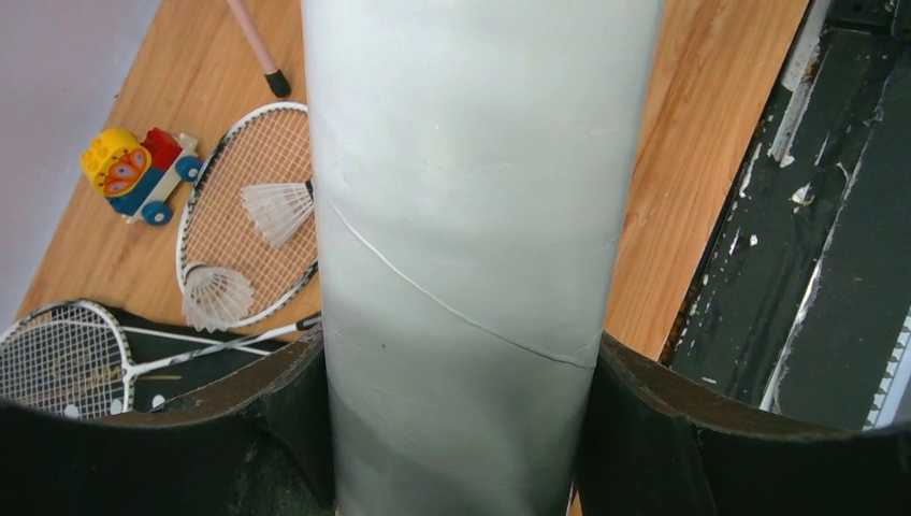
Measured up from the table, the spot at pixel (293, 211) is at 4 centimetres.
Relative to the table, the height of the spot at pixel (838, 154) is 0 centimetres.
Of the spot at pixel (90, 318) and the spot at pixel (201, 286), the spot at pixel (201, 286) is higher.
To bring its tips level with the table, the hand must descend 23 centimetres.
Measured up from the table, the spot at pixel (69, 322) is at 2 centimetres.
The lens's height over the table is 37 centimetres.
